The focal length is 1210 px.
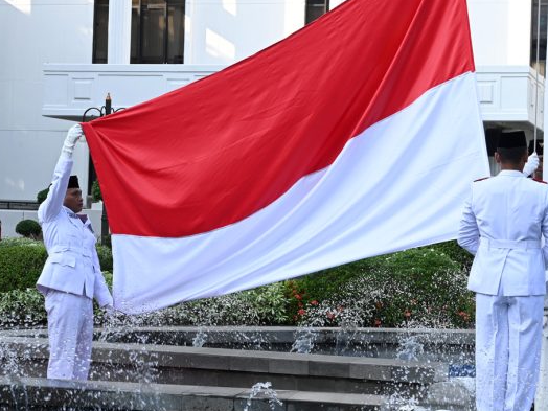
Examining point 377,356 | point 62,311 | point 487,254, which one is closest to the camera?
point 487,254

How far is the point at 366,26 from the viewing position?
7395 mm

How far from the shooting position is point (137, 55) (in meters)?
40.2

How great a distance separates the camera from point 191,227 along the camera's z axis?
293 inches

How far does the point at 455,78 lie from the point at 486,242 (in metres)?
1.08

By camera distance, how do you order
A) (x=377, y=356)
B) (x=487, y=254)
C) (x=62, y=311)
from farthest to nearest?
(x=377, y=356), (x=62, y=311), (x=487, y=254)

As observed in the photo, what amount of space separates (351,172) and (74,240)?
2414mm

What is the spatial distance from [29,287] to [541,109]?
848 inches

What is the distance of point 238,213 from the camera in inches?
289

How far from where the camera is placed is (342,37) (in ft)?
24.4

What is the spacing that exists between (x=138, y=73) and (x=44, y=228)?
83.8ft

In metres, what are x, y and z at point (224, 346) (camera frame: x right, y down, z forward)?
(-0.46, 1.31, 11.33)

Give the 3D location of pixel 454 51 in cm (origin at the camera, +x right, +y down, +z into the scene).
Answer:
(109, -93, 729)

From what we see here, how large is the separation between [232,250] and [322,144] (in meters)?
0.84

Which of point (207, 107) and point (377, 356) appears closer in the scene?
point (207, 107)

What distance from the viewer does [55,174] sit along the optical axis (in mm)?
8320

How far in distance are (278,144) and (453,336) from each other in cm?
420

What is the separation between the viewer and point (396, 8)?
292 inches

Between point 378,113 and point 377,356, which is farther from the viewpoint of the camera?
point 377,356

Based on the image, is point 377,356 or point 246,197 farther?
point 377,356

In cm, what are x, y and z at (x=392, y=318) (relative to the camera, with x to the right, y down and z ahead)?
(128, 122, 1301)

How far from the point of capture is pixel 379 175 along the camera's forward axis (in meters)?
7.22

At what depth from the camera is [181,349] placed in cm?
913
